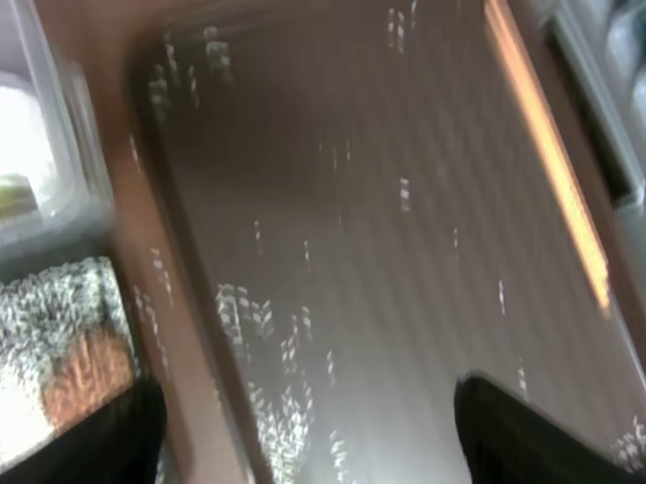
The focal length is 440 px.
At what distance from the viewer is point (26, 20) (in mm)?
199

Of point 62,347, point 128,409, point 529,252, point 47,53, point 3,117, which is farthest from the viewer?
point 529,252

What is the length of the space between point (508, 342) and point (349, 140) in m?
0.182

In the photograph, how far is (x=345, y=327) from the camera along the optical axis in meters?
0.296

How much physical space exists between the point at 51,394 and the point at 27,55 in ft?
0.598

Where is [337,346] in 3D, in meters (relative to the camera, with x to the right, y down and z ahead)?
(0.009, 0.070, 0.294)

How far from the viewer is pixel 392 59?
1.064ft

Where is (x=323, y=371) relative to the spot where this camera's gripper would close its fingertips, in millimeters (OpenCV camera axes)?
(4, 53, 196)

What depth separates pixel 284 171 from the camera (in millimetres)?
303

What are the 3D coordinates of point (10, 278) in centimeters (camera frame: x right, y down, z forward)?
(-19.9, 2.4, 26.9)

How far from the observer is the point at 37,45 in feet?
0.652

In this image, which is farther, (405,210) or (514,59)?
(514,59)

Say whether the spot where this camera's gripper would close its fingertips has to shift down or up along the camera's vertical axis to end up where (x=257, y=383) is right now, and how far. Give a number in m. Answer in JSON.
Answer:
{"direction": "down", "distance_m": 0.059}

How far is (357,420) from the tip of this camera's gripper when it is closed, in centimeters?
21.4

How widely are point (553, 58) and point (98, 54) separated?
330mm

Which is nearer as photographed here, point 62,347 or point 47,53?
point 47,53

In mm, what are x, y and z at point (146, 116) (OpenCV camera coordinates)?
(-121, -86, 295)

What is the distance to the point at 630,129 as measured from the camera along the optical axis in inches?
11.63

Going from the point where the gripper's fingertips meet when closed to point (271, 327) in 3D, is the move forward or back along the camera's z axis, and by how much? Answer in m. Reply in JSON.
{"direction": "forward", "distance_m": 0.194}

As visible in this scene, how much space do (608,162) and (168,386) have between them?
1.125ft

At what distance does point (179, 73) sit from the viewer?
302mm

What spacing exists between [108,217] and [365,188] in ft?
0.560

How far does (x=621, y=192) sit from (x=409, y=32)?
19.3 cm

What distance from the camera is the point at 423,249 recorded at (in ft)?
1.017

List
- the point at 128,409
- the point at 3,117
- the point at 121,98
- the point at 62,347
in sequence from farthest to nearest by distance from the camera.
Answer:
the point at 121,98 > the point at 62,347 > the point at 3,117 > the point at 128,409

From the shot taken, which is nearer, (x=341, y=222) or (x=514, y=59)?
(x=341, y=222)

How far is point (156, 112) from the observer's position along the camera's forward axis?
0.296 meters
